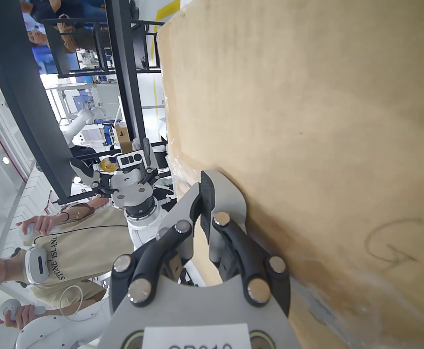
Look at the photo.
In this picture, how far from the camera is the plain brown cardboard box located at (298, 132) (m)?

The depth is 0.060 m.

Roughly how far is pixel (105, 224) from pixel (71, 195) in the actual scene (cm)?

About 30.0 cm apart.

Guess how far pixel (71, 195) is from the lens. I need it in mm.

600 mm.

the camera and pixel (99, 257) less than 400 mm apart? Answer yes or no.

No

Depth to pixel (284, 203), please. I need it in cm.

That's 7.6 cm.

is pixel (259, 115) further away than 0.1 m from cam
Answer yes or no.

No

